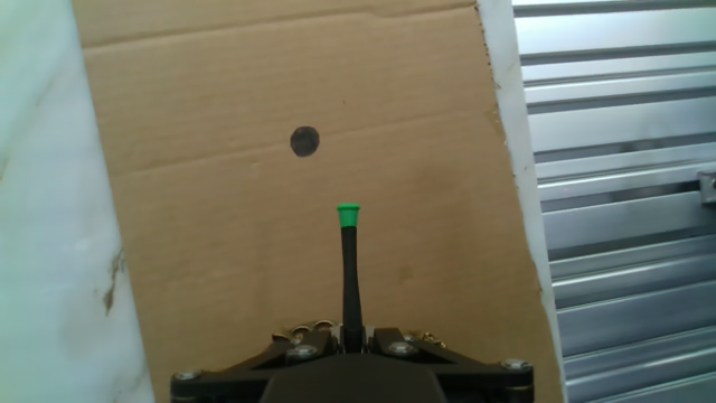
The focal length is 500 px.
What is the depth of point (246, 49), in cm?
36.1
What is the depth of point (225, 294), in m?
0.351
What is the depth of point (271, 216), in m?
0.360
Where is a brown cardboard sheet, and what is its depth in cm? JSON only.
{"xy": [217, 73], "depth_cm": 35.6}
